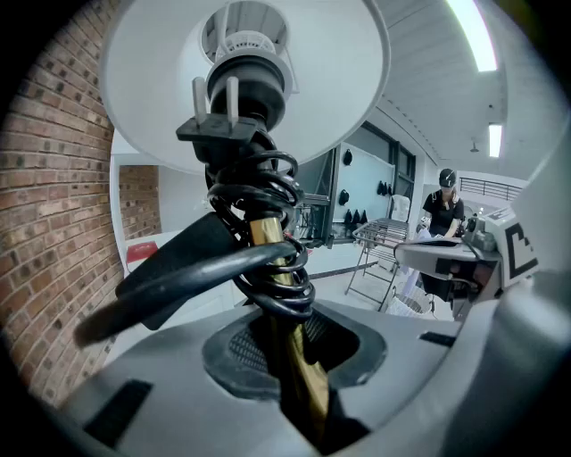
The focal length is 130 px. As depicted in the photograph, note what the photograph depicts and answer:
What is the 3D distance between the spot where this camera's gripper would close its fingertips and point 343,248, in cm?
211.4

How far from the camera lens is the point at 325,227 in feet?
6.642

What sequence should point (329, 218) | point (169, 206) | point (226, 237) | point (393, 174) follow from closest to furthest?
1. point (226, 237)
2. point (169, 206)
3. point (329, 218)
4. point (393, 174)

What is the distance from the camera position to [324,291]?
5.130ft

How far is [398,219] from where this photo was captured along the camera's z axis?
6.316 ft

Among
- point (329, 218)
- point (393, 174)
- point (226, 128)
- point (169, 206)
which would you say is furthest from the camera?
point (393, 174)

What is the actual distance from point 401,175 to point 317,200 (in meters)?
2.249

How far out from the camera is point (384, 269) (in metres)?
2.112

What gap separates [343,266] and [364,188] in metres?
1.397

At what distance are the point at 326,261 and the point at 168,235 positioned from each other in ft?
5.847

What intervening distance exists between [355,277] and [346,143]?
2094 millimetres

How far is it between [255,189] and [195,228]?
4.8cm

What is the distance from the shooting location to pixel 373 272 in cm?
199.3

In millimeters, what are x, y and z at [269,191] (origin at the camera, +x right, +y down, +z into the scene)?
(-11, -24, 79)

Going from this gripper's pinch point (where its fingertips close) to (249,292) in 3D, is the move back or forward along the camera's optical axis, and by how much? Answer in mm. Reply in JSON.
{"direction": "back", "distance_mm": 35}

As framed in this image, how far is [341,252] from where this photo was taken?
1906 mm

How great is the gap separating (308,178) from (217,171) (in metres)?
1.936

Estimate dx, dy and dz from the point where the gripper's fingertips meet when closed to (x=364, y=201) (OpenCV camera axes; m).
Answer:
(1.367, -0.582, 2.093)

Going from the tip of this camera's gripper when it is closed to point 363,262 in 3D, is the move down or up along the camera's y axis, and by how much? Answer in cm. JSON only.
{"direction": "down", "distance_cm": 50.3}

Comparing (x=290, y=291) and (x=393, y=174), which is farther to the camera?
(x=393, y=174)

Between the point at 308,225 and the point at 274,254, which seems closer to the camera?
the point at 274,254

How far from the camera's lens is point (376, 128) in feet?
6.117

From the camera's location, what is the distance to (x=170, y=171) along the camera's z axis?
96.9 cm

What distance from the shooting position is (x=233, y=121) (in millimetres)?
62

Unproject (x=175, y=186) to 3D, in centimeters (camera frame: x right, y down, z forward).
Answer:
(-106.3, -41.4, 102.7)

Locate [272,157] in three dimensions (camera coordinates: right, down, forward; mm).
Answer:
(-9, -44, 75)

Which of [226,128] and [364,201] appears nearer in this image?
[226,128]
